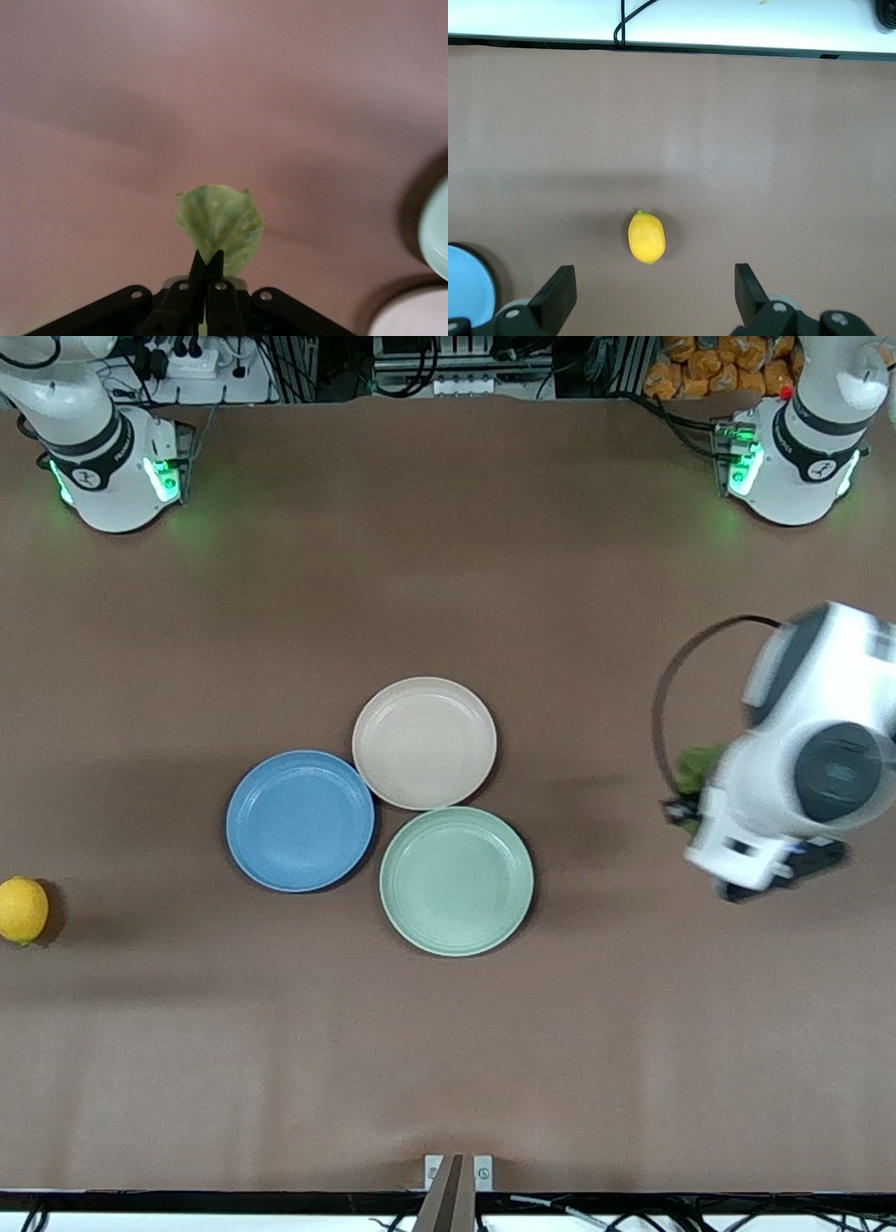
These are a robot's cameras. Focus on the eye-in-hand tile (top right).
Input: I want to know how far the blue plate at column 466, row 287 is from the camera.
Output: 0.479 m
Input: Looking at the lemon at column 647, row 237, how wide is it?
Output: 0.061 m
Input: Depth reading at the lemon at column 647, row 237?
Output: 0.436 m
